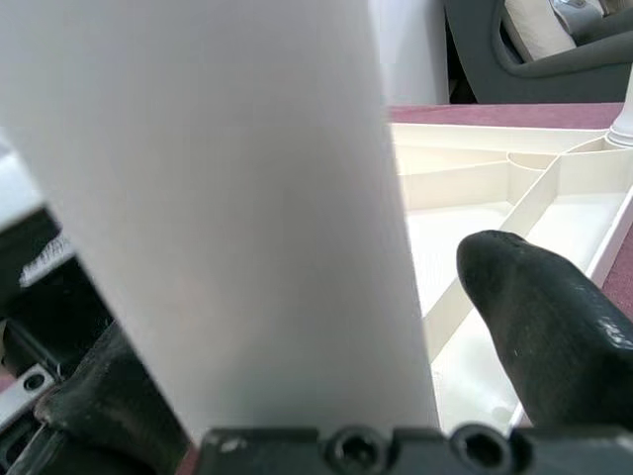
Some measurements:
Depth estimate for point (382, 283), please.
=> roughly 6.6 centimetres
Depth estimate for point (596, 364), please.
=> roughly 5.9 centimetres
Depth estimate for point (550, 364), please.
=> roughly 6.7 centimetres
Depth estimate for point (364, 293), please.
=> roughly 6.5 centimetres
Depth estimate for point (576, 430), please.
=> roughly 5.1 centimetres
